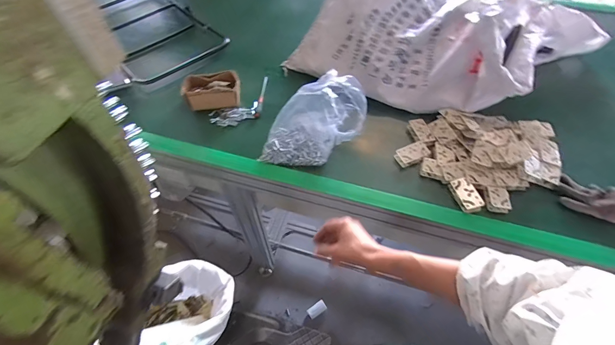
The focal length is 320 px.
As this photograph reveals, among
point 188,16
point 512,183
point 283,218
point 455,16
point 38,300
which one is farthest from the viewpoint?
point 283,218

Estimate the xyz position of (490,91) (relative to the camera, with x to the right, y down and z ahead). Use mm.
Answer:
(481, -213, 832)

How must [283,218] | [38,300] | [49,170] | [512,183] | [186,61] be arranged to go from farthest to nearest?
[283,218] > [186,61] > [512,183] > [49,170] > [38,300]

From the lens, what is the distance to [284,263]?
4.619ft

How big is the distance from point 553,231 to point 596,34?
673 millimetres

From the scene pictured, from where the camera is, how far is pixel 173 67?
3.319ft

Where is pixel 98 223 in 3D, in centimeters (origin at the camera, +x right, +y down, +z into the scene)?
(-15.1, 3.7, 22.9)

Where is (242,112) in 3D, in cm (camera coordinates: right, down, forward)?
(-18.4, -17.0, 89.1)

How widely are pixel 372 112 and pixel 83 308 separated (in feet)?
2.669

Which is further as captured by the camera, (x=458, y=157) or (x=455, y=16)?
(x=455, y=16)

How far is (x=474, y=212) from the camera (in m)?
0.690

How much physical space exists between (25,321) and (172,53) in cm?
103.8

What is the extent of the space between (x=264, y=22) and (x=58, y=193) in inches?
43.22

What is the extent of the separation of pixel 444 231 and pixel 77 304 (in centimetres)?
69.0

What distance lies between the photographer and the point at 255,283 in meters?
1.393

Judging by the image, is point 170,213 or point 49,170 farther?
point 170,213

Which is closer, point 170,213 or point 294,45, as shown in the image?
point 294,45

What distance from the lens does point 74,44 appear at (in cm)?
14.6

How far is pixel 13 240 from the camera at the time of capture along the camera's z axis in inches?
5.66

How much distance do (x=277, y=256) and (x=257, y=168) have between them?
2.429 ft

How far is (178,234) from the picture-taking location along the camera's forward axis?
1506 millimetres

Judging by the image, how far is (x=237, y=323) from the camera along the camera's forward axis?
124.1 cm

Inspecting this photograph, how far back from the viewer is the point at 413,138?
82.5cm
